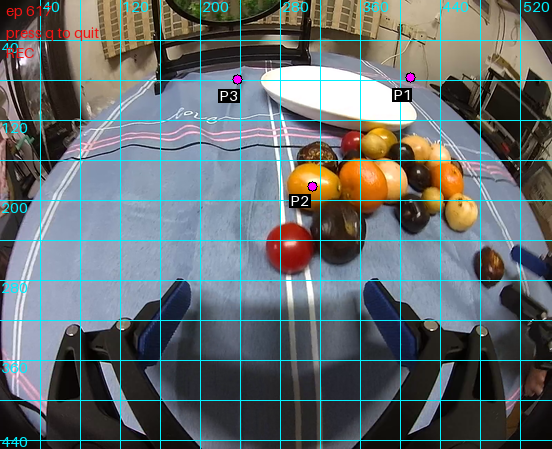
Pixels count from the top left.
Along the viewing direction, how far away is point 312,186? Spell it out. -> Fifteen centimetres
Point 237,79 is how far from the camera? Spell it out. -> Thirty-five centimetres
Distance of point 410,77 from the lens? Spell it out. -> Forty-eight centimetres
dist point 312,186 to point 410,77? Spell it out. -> Sixty-nine centimetres
